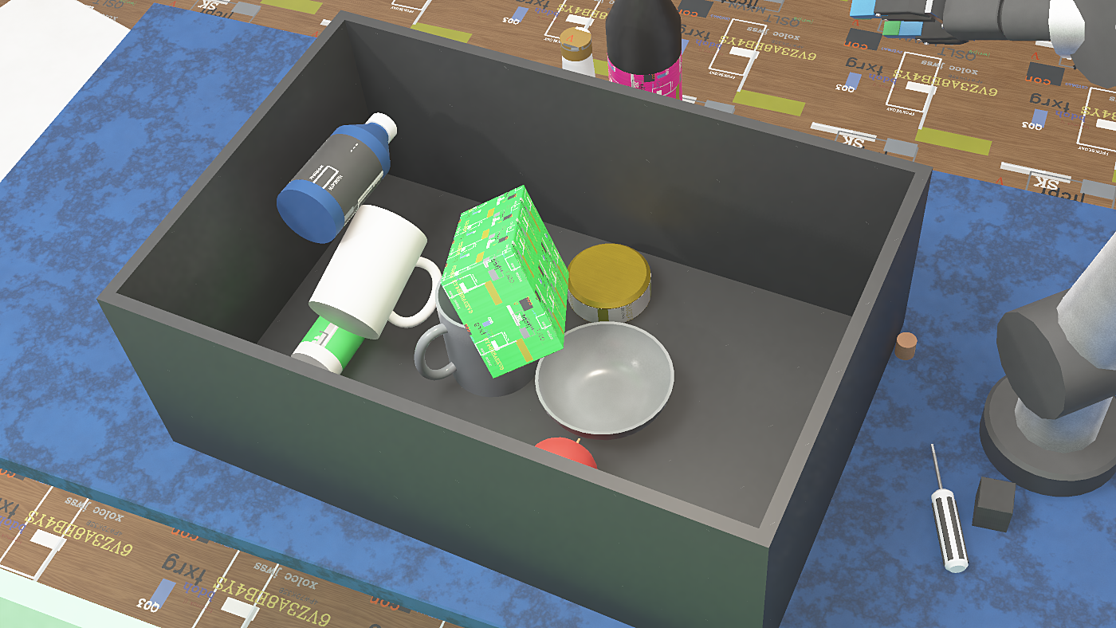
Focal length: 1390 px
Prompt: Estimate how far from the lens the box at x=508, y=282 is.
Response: Its depth is about 3.6 feet.

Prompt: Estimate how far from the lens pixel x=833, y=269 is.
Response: Its depth is about 4.4 feet.

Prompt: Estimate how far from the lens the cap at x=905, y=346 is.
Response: Its depth is about 4.3 feet.

